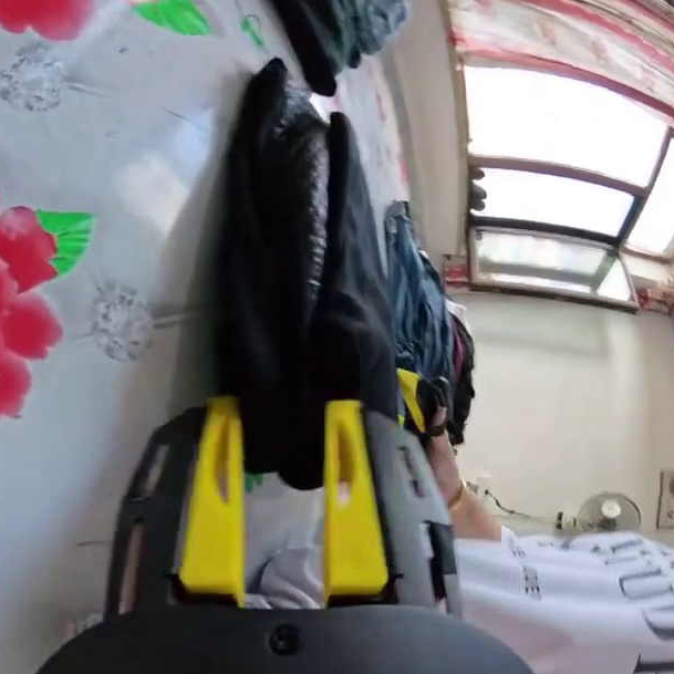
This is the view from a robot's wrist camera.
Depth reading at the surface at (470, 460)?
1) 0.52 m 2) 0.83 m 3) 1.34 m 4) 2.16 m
4
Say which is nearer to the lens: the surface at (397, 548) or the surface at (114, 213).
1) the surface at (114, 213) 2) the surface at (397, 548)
2
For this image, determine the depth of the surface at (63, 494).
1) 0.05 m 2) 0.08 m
2
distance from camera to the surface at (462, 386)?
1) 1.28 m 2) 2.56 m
1
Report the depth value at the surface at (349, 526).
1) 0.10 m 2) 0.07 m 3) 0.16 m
2
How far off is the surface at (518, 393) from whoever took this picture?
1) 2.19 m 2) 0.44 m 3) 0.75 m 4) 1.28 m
1
